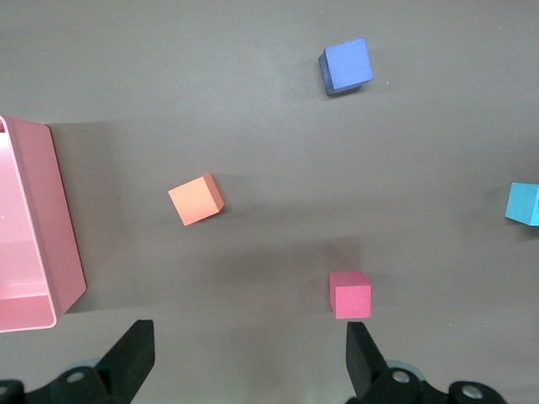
Prompt: Given the gripper's current pointing direction, how far ahead of the fingertips is the grainy sky-blue foam cube located at x=345, y=62?
Response: 0.321 meters

Prompt: Would the gripper have to move left or right to meet the orange cube located at x=197, y=199?
Response: left

Prompt: Measured only along the gripper's pointing direction, how far away from the fingertips is the orange cube located at x=197, y=199?
Response: 0.339 meters

Prompt: how far to strafe and how far to raise or lower to aim at the grainy sky-blue foam cube located at x=345, y=62
Response: right by 0.114 meters and up by 0.239 meters

